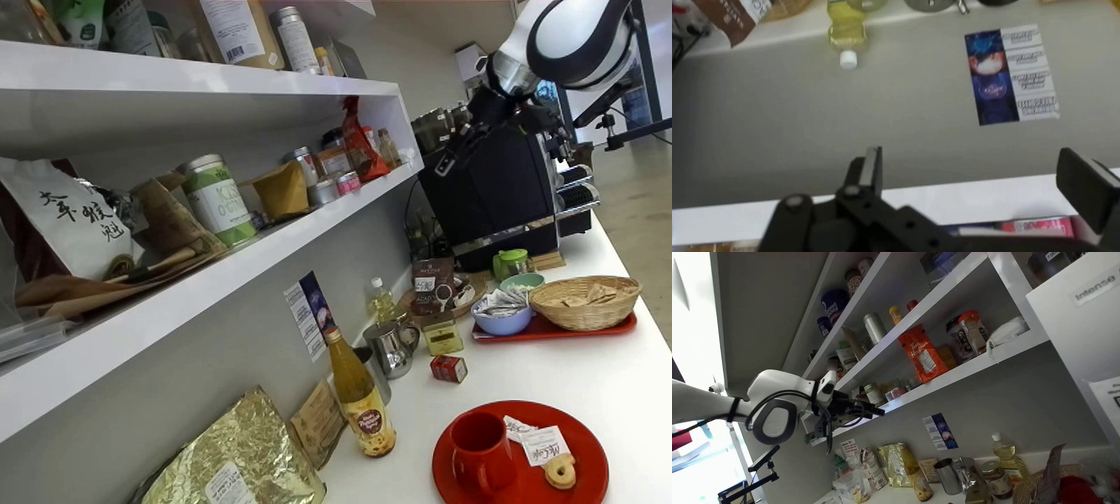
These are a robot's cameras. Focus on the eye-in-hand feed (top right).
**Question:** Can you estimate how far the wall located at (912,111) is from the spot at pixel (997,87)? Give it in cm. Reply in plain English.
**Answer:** A string stretched from the spot at pixel (997,87) to the wall located at (912,111) would measure 15.3 centimeters.

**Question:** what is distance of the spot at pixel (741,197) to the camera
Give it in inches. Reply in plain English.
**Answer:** The spot at pixel (741,197) lies at roughly 22.6 inches from the camera.

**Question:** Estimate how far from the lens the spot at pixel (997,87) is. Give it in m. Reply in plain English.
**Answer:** Relative to the camera, the spot at pixel (997,87) sits at a depth of 0.549 meters.

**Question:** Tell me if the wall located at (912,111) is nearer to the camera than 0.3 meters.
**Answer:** nope

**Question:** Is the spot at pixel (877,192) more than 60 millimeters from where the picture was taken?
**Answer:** yep

